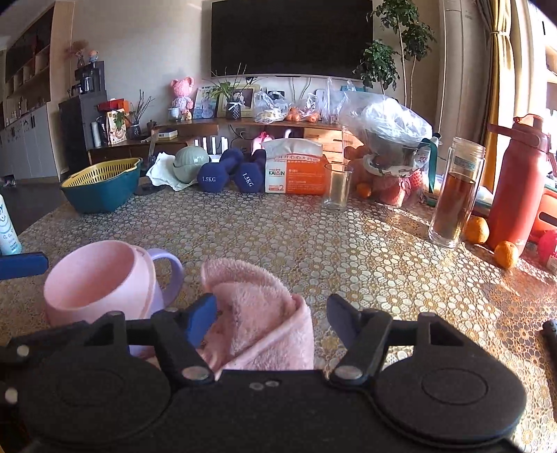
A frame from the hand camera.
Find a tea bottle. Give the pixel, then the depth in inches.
(456, 195), 12.7 inches
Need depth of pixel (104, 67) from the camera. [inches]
About 69.4 inches
